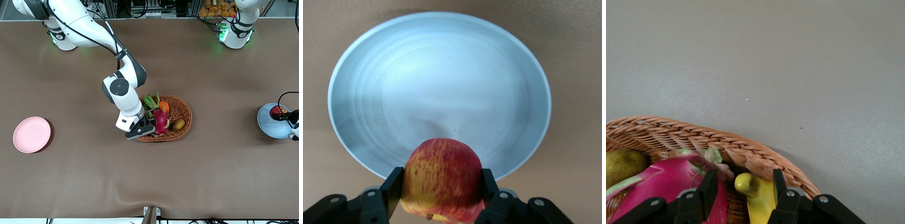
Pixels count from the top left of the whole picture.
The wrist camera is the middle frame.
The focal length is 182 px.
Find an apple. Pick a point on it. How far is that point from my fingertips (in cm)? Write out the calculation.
Where the fingertips would meet: pixel (442, 182), depth: about 16.4 cm
Apple: pixel (443, 165), depth: about 13.0 cm
Forward = object depth - fingertip depth = 13.0 - 16.4 = -3.4 cm
Right of the fingertips: about 0.3 cm
Down from the fingertips: about -2.5 cm
Distance = sqrt(forward^2 + right^2 + down^2) = sqrt((-3.4)^2 + 0.3^2 + (-2.5)^2) = 4.2 cm
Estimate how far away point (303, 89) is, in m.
0.175
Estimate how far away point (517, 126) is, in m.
0.190
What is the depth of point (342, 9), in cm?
13.7
